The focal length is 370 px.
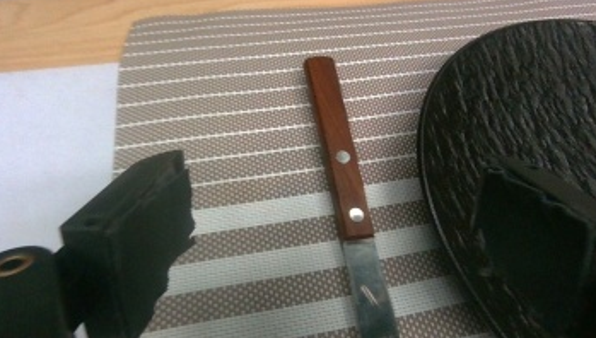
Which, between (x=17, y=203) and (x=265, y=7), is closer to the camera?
(x=17, y=203)

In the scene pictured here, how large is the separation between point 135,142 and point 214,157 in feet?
0.127

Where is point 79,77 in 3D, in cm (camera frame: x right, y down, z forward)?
(-11.6, -4.9, 19.5)

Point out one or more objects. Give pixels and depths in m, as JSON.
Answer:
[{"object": "knife", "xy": [344, 180], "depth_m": 0.160}, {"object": "striped placemat", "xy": [233, 168], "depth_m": 0.172}, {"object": "dark textured plate", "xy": [550, 110], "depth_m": 0.182}]

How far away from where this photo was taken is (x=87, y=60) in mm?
230

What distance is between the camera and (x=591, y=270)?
0.064m

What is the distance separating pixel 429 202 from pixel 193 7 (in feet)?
0.701

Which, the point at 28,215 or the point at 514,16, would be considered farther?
the point at 514,16

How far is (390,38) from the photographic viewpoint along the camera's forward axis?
0.226 meters

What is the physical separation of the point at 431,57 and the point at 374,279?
0.460 ft

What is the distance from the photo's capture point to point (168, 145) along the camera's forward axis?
0.577ft

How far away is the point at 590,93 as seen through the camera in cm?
18.8

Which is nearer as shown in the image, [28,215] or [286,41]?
[28,215]

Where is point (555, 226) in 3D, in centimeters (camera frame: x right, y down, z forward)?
(4.9, 1.1, 7.0)

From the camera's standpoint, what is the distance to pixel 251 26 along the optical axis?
22.9cm

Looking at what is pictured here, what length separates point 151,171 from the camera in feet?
0.289

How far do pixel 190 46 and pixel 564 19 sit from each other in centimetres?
21.1

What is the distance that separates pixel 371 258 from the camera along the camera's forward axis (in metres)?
0.148
